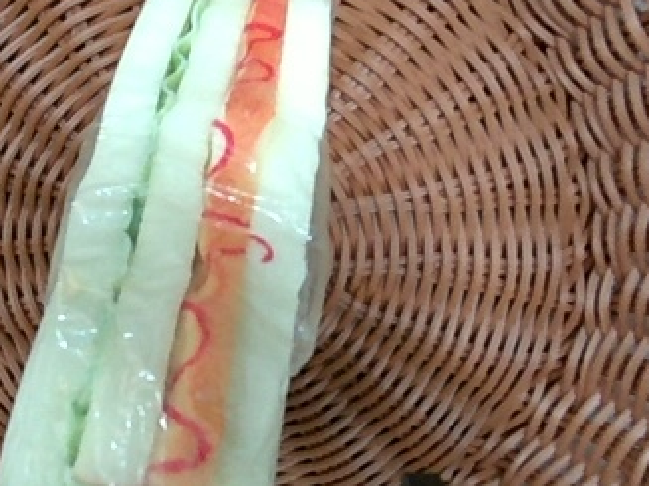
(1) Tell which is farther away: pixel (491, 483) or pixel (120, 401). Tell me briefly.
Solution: Comparing how far pixel (491, 483) and pixel (120, 401) are from the camera, the farther is pixel (491, 483).
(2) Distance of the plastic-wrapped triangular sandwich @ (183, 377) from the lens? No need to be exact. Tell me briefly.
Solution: From the viewpoint of this photo, the plastic-wrapped triangular sandwich @ (183, 377) is 14 cm away.
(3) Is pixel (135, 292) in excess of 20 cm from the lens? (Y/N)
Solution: N.
